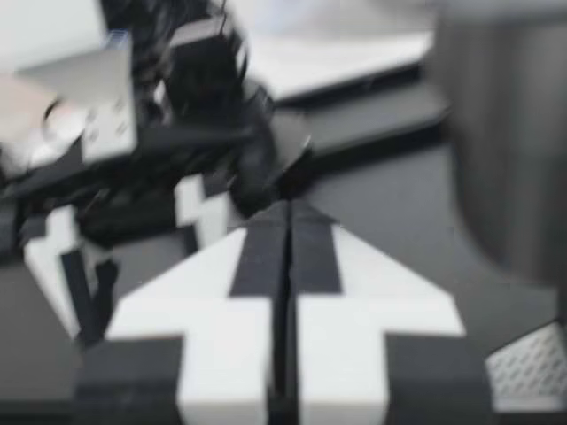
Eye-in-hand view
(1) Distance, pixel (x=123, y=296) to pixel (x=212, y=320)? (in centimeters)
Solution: around 49.7 centimeters
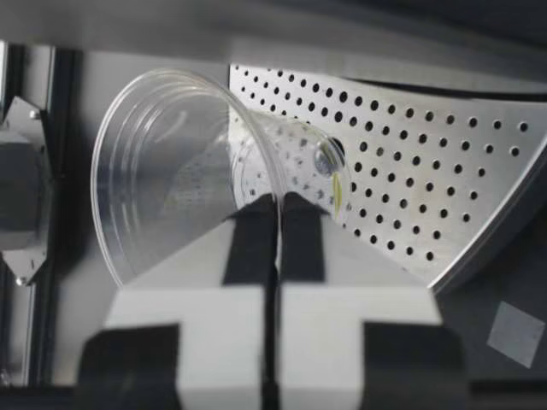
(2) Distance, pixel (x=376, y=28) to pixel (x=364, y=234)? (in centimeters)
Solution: around 16.0 centimeters
